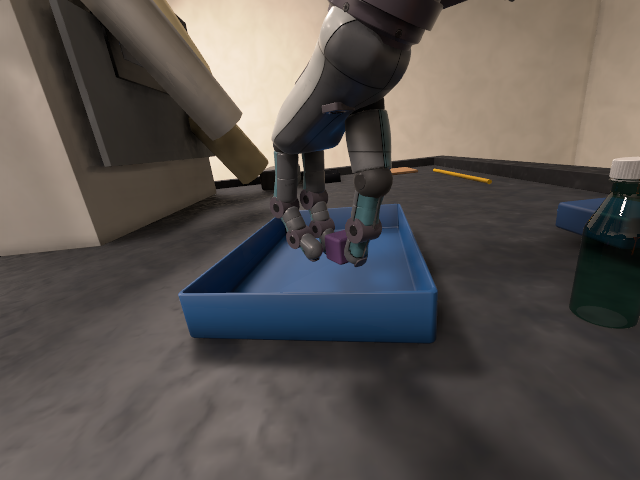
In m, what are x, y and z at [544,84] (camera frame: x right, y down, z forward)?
(3.349, -2.320, 4.243)

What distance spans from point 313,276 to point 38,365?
0.346m

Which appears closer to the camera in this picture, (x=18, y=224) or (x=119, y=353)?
(x=119, y=353)

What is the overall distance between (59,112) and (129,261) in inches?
17.31

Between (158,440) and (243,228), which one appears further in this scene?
(243,228)

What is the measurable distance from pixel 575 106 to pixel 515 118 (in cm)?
89.4

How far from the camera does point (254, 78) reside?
13.849 feet

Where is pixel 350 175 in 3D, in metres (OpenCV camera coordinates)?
(0.197, -0.416, 1.836)

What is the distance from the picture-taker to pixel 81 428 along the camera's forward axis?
236mm

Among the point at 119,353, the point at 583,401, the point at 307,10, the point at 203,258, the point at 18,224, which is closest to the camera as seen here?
the point at 583,401

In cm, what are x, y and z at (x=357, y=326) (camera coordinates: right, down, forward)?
(3.8, 8.9, 29.2)

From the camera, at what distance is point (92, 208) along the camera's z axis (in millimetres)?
789

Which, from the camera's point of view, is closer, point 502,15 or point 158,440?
point 158,440

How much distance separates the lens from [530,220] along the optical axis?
2.008 ft

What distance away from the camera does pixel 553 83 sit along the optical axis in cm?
423.9

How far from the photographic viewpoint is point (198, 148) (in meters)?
1.373

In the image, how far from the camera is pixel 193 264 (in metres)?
0.581

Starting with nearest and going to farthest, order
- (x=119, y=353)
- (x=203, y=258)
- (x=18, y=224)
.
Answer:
(x=119, y=353)
(x=203, y=258)
(x=18, y=224)

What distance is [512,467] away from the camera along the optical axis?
0.176m

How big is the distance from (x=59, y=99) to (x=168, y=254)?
50.0 cm

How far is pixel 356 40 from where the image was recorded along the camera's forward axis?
14.8cm

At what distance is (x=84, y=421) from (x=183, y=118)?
1.285m

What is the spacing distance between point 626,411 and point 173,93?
116.7 cm
